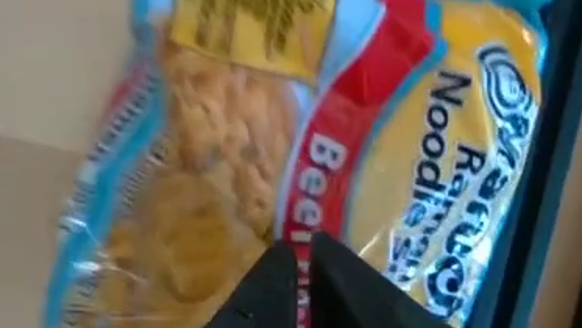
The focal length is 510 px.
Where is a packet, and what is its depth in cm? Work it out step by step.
Position in the image: (322, 108)
Endpoints: (104, 117), (501, 220)
Span in the image = sqrt((501 - 104)**2 + (220 - 117)**2) = 410 px
True span ~ 9.7 cm
Depth = focal length * true span / span in the image = 510 * 9.7 / 410 = 12.1 cm
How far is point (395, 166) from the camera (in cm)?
11.3
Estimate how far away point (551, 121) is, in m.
0.146
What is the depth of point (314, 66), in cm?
11.1
